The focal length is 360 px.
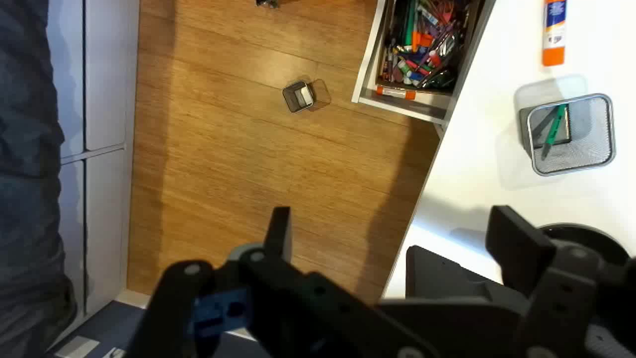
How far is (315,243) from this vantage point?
1.61 meters

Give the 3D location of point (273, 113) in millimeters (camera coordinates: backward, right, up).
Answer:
(-1468, -192, 276)

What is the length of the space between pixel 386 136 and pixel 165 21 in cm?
99.2

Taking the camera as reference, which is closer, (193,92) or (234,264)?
(234,264)

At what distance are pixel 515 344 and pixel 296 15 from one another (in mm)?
1423

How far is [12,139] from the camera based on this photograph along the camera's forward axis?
0.96 m

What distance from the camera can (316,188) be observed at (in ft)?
5.03

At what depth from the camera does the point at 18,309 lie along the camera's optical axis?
3.711 ft

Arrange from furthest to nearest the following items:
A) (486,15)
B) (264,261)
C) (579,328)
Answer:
(486,15), (264,261), (579,328)

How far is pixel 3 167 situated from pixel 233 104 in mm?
773

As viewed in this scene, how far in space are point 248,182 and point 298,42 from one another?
2.025 feet

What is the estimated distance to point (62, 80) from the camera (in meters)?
1.21

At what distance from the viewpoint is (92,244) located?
1567 mm

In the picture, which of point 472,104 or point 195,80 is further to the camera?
point 195,80

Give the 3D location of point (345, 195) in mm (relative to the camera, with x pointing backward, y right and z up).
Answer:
(-1513, 103, -56)

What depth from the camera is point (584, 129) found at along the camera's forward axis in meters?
0.58

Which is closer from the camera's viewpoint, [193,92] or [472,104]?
[472,104]

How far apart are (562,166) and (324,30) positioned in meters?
0.98

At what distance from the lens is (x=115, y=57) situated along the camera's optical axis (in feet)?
4.63

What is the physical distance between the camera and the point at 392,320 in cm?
7.9

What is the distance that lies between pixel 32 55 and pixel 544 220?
1.26 m

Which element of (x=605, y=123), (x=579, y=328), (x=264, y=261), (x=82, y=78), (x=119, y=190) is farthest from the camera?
(x=119, y=190)

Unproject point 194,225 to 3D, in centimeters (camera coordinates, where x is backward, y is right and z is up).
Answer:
(-172.5, -59.9, -21.0)
